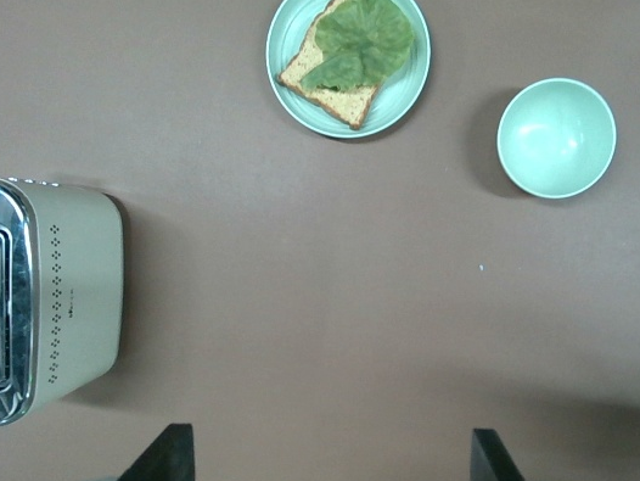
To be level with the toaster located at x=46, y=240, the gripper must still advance 30.5 centimetres.
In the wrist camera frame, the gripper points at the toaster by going up.
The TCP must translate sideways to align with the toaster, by 30.3 centimetres left.
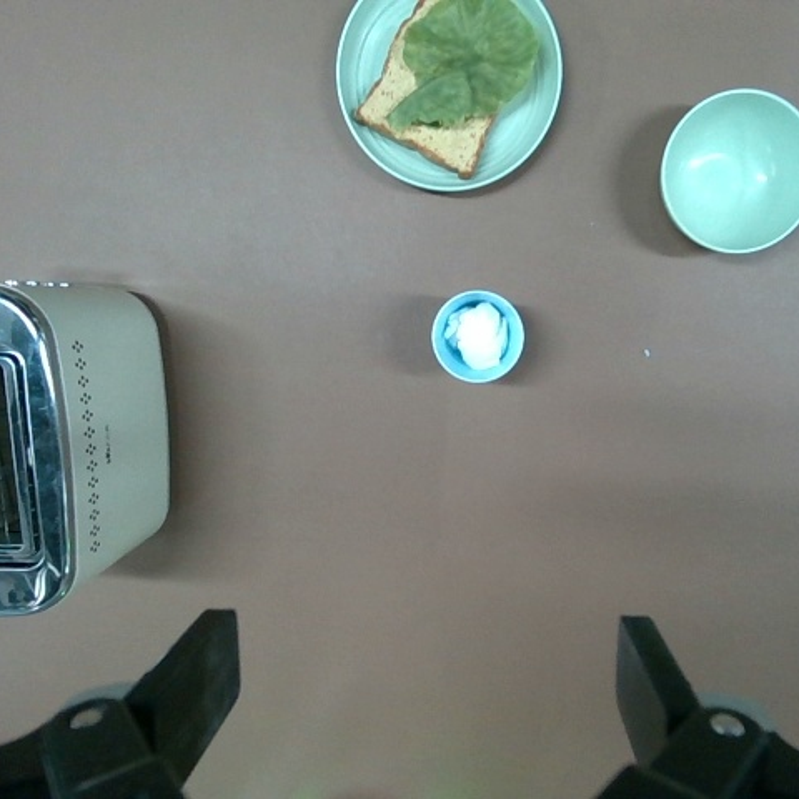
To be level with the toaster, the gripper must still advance 29.4 centimetres.
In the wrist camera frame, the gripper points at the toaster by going up.
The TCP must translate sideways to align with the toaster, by 28.9 centimetres left.
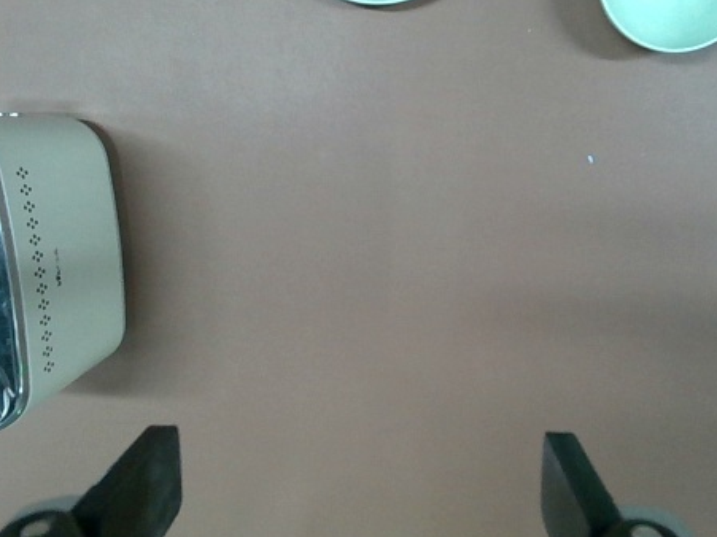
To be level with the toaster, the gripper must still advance 28.6 centimetres.
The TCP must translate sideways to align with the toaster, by 28.1 centimetres left.
